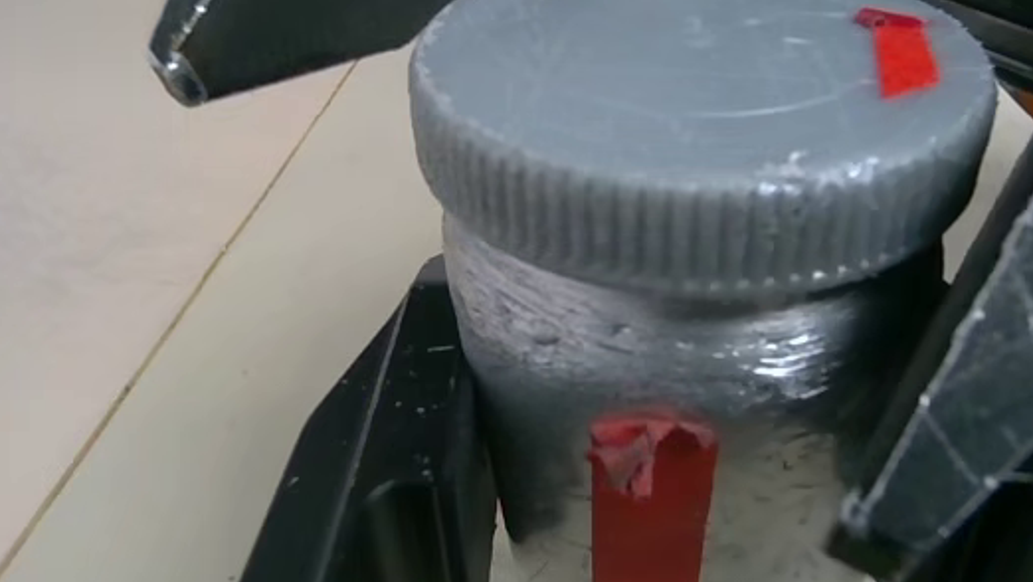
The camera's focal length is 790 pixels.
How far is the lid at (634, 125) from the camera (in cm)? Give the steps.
Physical size ≈ 4.2 cm
Edges: (414, 125), (990, 125)
Size in the image = 990 - 414 = 576 px
Distance from the camera = focal length · physical size / size in the image = 790 · 4.2 / 576 = 5.8 cm
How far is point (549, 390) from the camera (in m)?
0.061
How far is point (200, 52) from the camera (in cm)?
6.3
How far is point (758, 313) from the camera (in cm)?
5.5
